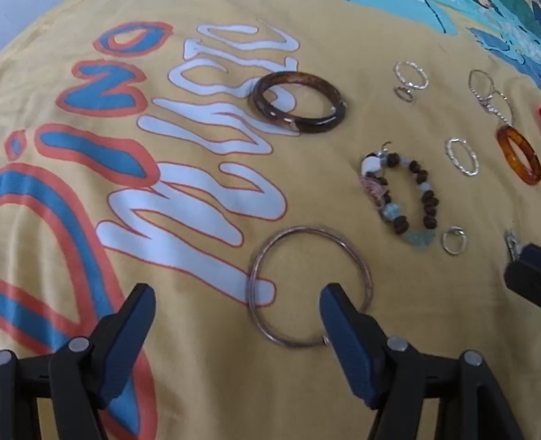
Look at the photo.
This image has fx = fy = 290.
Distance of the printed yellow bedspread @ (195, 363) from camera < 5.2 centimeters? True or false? False.
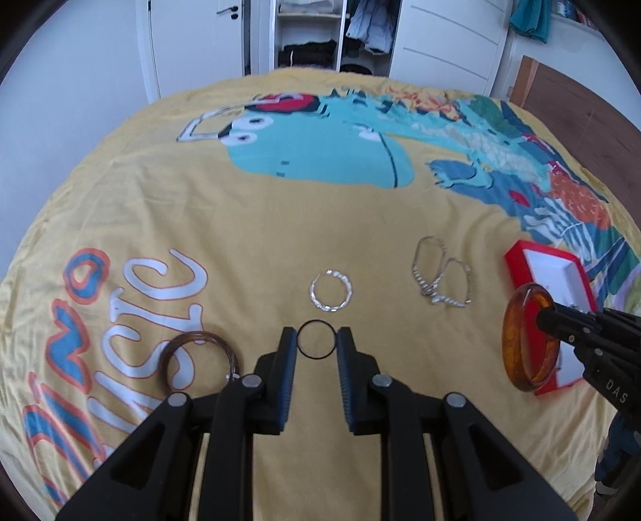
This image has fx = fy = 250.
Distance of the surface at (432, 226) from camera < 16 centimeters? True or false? False.
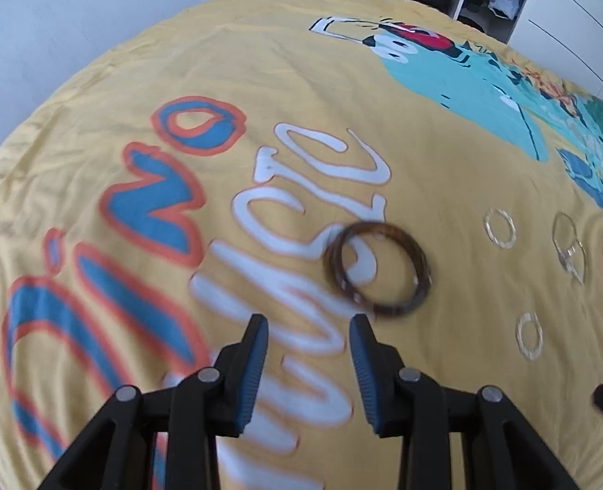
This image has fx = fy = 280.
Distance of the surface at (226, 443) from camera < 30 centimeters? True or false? True.
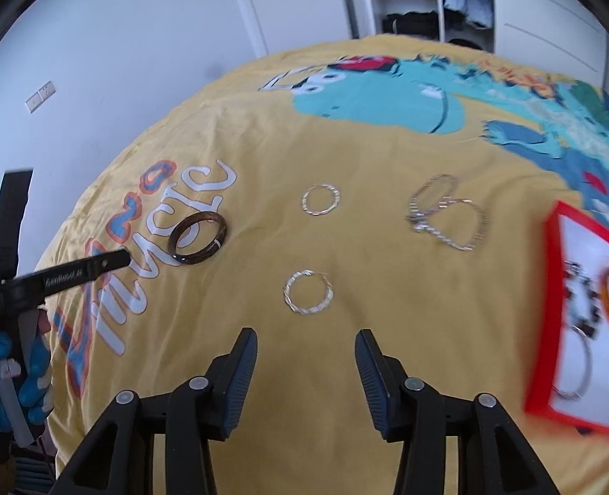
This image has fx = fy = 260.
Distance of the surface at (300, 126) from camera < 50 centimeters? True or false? True.
